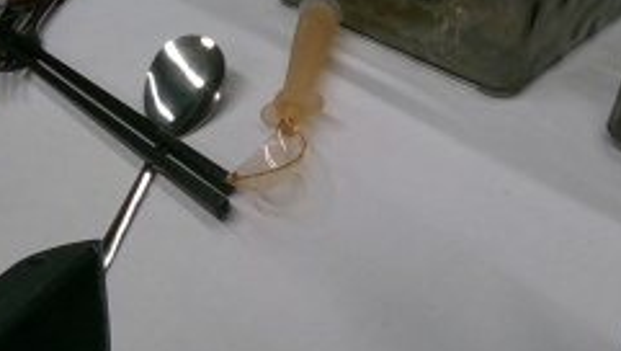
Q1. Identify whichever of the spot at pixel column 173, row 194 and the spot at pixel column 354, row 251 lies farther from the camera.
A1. The spot at pixel column 173, row 194

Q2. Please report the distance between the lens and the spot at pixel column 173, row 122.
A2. 233 mm

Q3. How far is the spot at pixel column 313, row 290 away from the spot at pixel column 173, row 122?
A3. 101 mm

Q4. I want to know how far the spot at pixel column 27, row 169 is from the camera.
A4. 231 mm

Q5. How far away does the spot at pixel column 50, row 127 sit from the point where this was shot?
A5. 251 mm

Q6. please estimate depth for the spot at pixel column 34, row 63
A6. 281 mm

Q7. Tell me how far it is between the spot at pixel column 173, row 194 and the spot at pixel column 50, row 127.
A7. 82 mm

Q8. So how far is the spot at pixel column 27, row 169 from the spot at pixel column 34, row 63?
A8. 75 mm

